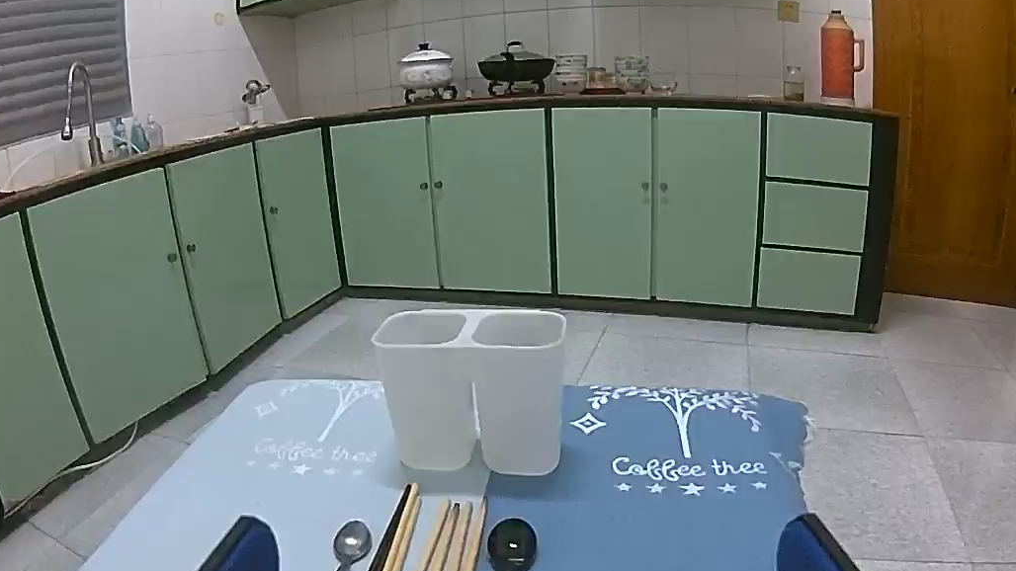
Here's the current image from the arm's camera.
**Suppose a toss meant for the metal spoon seen at (354, 539) hit the black spoon seen at (513, 544) instead. Did it go wide to the left or right of the target, as seen by the camera?**
right

**Listing them left to right as the camera sees them, which should I name first, the black spoon seen at (513, 544) or the metal spoon seen at (354, 539)?**
the metal spoon

